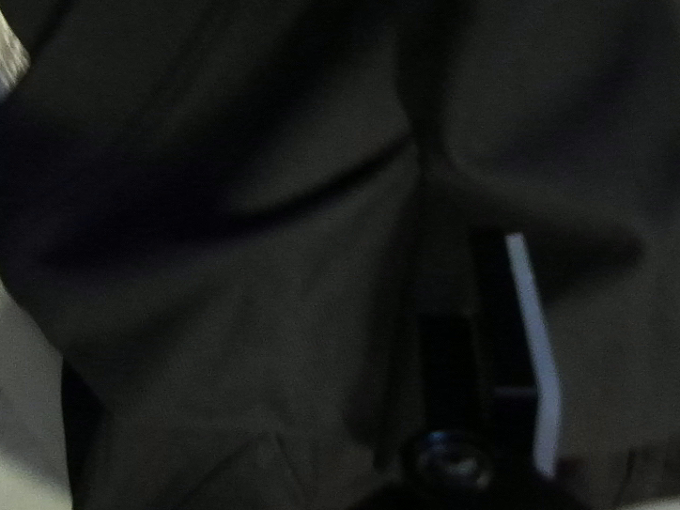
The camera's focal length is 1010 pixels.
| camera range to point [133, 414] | 25 centimetres |
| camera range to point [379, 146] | 22 centimetres |
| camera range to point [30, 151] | 25 centimetres |
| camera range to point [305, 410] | 27 centimetres |
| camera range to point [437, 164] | 21 centimetres |
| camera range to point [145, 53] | 23 centimetres |
